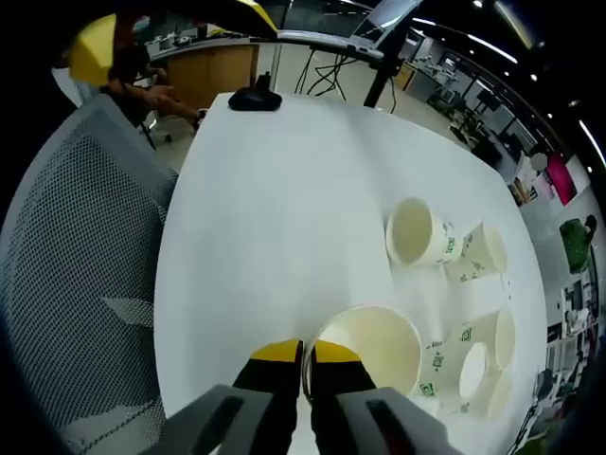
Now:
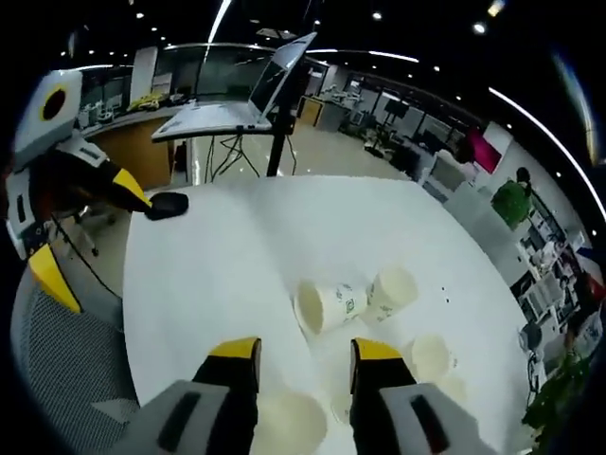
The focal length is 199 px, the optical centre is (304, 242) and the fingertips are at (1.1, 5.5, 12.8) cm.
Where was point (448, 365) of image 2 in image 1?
[512, 354]
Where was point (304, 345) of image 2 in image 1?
[387, 271]
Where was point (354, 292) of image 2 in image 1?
[456, 233]
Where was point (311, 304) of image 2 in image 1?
[412, 227]
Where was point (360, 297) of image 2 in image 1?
[459, 241]
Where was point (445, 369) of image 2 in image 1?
[509, 358]
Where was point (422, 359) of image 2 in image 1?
[501, 335]
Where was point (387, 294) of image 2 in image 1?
[488, 248]
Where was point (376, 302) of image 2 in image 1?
[470, 255]
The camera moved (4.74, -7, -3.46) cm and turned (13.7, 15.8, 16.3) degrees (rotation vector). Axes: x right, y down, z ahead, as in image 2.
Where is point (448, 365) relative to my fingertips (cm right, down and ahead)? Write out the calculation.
Match in image 1: (512, 354)
Lens distortion: too large to triangulate
Depth by eye ≈ 17.2 cm
Right of the camera ≈ 19.0 cm
Down from the camera ≈ 16.1 cm
From the fingertips = (right, down, depth) − fingertips = (19.0, 16.1, 17.2) − (1.1, 5.5, 12.8) = (17.9, 10.6, 4.4) cm
If I closed now, would that point be between the fingertips? no
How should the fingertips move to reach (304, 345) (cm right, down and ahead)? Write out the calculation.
Match in image 1: (387, 271)
Lens distortion: too large to triangulate
Depth by eye ≈ 24.2 cm
Right of the camera ≈ 0.0 cm
Down from the camera ≈ 13.8 cm
From the fingertips = (right, down, depth) − fingertips = (0.0, 13.8, 24.2) − (1.1, 5.5, 12.8) = (-1.1, 8.3, 11.4) cm
If I closed now, would that point be between the fingertips? no
